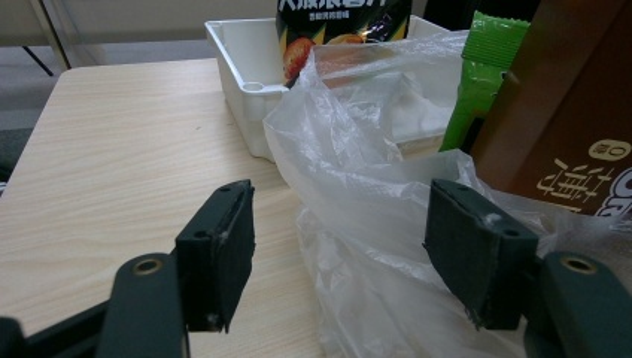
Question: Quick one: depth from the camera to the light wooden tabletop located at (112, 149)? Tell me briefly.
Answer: Roughly 30.5 cm.

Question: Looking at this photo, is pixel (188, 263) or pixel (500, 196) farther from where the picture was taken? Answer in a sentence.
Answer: Pixel (500, 196) is more distant.

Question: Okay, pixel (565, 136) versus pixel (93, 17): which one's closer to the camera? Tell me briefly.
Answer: pixel (565, 136)

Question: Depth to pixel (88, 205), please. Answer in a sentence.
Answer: Its depth is about 24.9 cm.

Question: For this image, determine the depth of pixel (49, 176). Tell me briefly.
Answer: Around 27.0 cm.

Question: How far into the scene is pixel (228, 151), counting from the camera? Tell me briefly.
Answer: About 31.7 cm.

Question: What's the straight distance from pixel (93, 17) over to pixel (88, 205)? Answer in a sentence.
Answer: It's about 140.2 cm.

